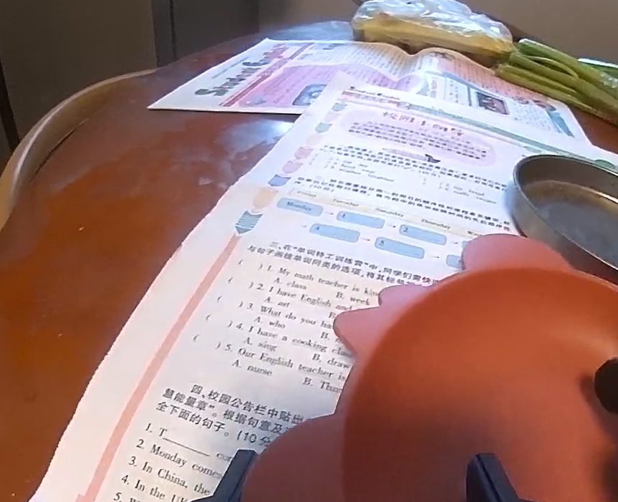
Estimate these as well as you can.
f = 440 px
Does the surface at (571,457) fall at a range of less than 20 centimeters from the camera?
yes
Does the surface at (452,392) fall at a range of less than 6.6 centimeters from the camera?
no
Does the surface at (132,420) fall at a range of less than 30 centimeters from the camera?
yes
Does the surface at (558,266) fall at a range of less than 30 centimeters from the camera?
yes
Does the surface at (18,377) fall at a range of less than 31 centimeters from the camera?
yes
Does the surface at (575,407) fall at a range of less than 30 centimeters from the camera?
yes
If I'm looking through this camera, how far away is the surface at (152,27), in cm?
74.9 centimeters
